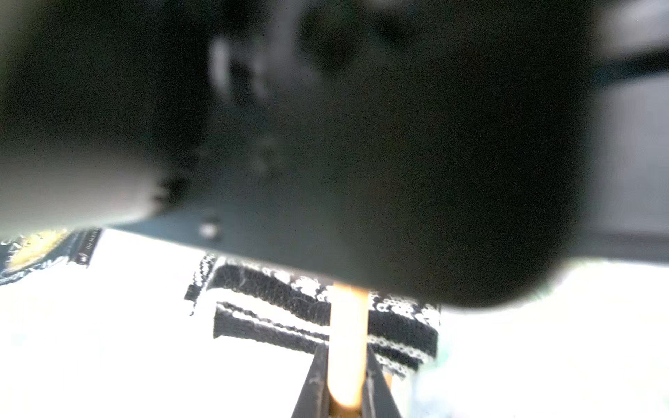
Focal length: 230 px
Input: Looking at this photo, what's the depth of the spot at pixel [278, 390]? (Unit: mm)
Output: about 166 millimeters
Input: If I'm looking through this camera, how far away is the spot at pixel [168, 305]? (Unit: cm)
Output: about 22.8 centimeters
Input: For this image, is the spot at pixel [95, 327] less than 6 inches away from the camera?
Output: no
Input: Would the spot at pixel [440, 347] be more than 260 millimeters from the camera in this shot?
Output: no
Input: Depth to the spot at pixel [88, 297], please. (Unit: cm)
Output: about 25.7 centimeters
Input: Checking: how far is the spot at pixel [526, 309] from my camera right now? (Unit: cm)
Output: about 16.2 centimeters
